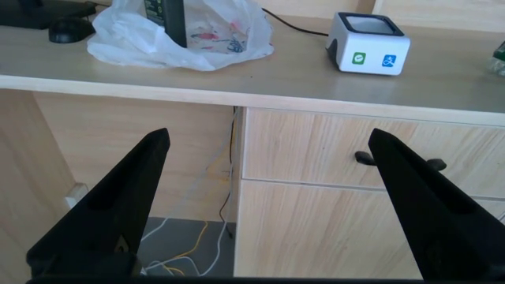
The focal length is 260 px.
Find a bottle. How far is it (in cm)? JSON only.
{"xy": [497, 61], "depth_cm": 45.7}
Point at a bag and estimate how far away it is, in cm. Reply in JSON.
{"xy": [229, 27], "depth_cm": 50.4}
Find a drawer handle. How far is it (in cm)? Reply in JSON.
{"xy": [364, 157], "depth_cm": 37.1}
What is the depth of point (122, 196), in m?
0.085
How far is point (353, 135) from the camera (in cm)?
36.1
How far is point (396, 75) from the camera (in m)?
0.387
